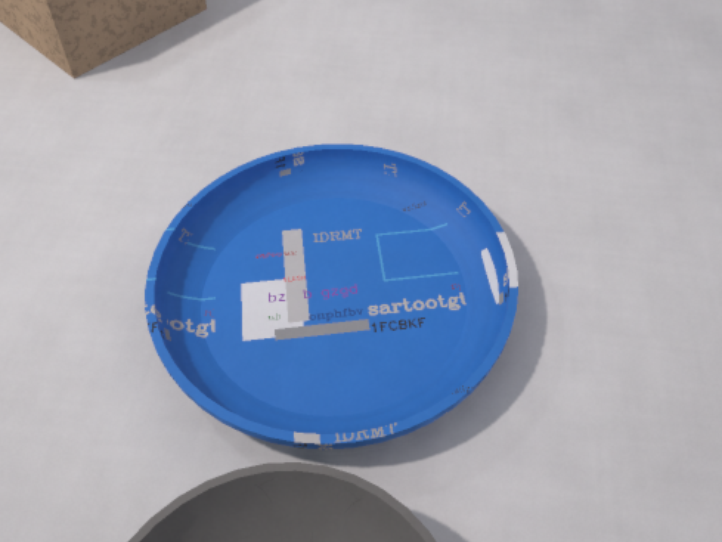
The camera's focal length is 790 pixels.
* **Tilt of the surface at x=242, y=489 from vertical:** 22°
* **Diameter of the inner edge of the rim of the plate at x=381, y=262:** 152 mm
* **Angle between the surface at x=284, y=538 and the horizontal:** 43°
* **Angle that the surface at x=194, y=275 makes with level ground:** 26°
